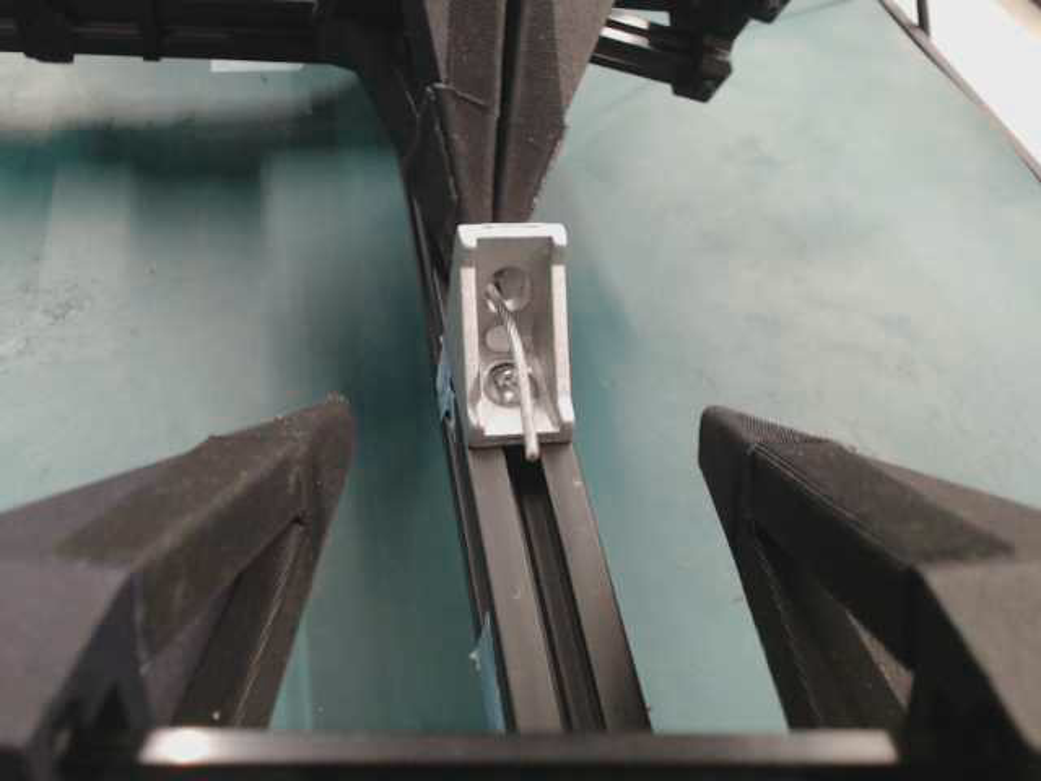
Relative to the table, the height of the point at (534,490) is 1.3 in.
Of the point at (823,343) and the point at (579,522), the point at (579,522) is higher.
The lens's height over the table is 6.7 in.
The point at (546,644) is 1.3 in above the table.
